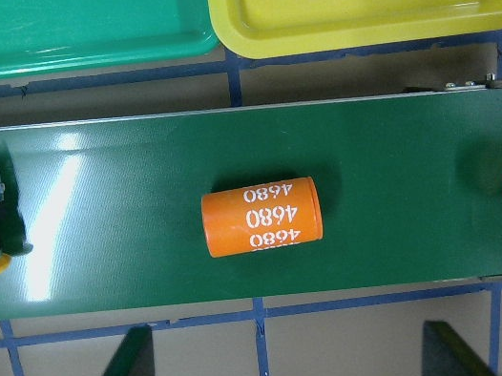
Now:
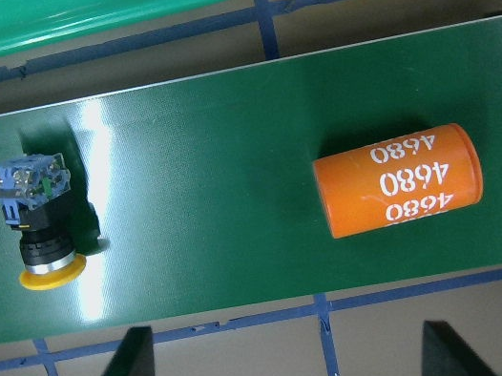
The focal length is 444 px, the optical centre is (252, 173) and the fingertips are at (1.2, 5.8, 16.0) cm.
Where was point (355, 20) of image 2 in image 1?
[303, 81]
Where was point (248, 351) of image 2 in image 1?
[193, 348]
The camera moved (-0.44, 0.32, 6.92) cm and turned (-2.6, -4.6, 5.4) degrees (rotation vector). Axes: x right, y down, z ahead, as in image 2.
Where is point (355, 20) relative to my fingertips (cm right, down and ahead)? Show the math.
Same point in image 1: (303, 81)
Lens distortion: small
Corrected for the turn = (303, 81) rotated by (2.6, 4.6, -5.4) degrees = (330, 52)
Shift in y = 52 - 20 = 32 px
Pixels from centre = 52 - 173 = -121 px
Depth = (focal length × move down - pixels from centre × move ahead) / shift = (444 × 0.32 - (-121) × 6.92) / 32 = (142.08 - (-837.32)) / 32 = 979.4 / 32 = 30.6 cm
Right of the camera = (x - centre x) × depth / focal length = (355 - 252) × 30.6 / 444 = 7.1 cm
Down from the camera = (y - centre y) × depth / focal length = (20 - 173) × 30.6 / 444 = -10.5 cm
Offset = (right, down, depth) - fingertips = (7.1, -10.5, 30.6) - (1.2, 5.8, 16.0) = (5.9, -16.3, 14.6) cm
Between the fingers? no
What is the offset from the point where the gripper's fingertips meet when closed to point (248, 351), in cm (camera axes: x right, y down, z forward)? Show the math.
Same point in image 1: (193, 348)
Lens distortion: small
Corrected for the turn = (193, 348) rotated by (2.6, 4.6, -5.4) degrees = (245, 327)
Shift in y = 327 - 351 = -24 px
Pixels from centre = 327 - 173 = 154 px
Depth = (focal length × move down - pixels from centre × move ahead) / shift = (444 × 0.32 - 154 × 6.92) / (-24) = (142.08 - 1065.68) / (-24) = -923.6 / (-24) = 38.5 cm
Right of the camera = (x - centre x) × depth / focal length = (248 - 252) × 38.5 / 444 = -0.3 cm
Down from the camera = (y - centre y) × depth / focal length = (351 - 173) × 38.5 / 444 = 15.4 cm
Offset = (right, down, depth) - fingertips = (-0.3, 15.4, 38.5) - (1.2, 5.8, 16.0) = (-1.5, 9.6, 22.5) cm
Between the fingers? no
